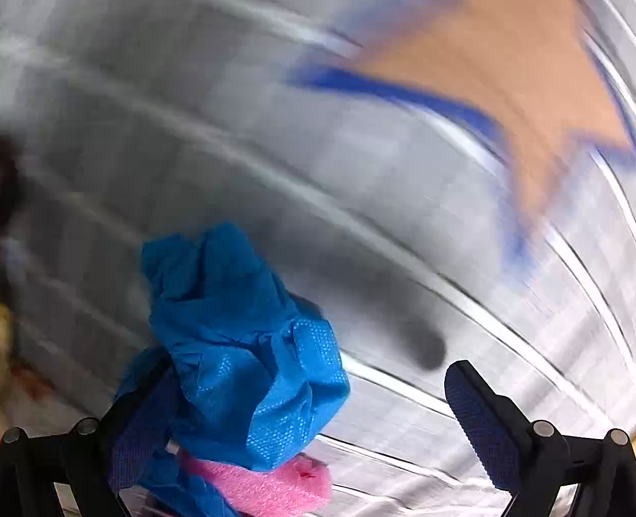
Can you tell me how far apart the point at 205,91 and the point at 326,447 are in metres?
0.144

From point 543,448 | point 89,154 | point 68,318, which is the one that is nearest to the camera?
point 543,448

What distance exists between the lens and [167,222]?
0.089m

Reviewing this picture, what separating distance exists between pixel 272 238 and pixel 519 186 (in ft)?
0.264

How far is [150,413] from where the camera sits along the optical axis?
7.4cm

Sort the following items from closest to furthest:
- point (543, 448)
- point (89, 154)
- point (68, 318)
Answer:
1. point (543, 448)
2. point (89, 154)
3. point (68, 318)

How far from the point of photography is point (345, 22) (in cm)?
6.9

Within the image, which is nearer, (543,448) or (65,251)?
(543,448)

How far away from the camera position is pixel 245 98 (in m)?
0.077

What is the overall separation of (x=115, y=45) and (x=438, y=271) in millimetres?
130

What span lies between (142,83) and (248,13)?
1.49 inches

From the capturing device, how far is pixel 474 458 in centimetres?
12.7

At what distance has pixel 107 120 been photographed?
0.252 feet

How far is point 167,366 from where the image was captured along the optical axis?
8.8cm

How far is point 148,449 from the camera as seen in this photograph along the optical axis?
0.227 ft

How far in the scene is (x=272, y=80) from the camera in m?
0.075

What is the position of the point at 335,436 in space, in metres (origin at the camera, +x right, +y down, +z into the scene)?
(0.008, 0.076, 0.118)

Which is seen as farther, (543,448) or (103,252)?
(103,252)

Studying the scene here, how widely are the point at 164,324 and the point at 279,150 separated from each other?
5.9 centimetres

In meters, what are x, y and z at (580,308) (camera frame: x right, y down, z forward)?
(0.113, 0.020, 0.098)

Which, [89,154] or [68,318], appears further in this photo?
[68,318]

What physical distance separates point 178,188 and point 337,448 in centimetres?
12.3

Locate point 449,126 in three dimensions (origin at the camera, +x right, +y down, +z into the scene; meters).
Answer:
(0.038, -0.038, 0.079)
